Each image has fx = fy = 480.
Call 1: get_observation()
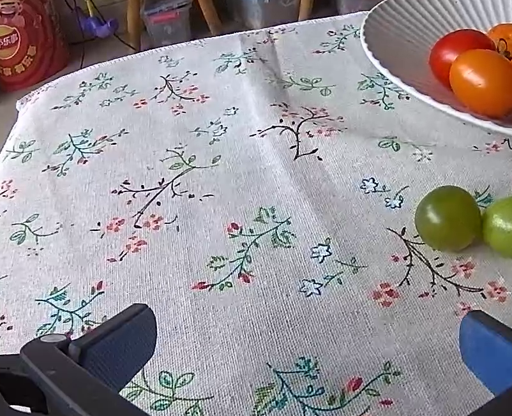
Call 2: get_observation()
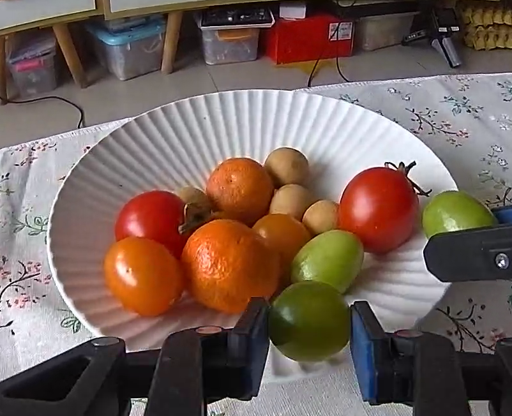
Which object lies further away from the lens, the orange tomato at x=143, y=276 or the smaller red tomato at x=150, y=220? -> The smaller red tomato is more distant.
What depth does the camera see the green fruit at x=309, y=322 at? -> I'd estimate 14.7 centimetres.
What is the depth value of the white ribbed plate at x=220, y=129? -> I'd estimate 30.4 centimetres.
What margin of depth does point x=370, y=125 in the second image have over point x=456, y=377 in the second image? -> Just about 20.5 centimetres.
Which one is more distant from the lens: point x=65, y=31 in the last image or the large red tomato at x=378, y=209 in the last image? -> That would be point x=65, y=31 in the last image.
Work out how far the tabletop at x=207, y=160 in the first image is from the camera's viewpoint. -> 25.4 centimetres from the camera.
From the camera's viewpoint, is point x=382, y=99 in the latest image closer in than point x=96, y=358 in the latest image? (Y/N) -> N
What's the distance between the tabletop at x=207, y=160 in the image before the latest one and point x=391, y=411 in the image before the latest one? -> They're about 16.2 centimetres apart.
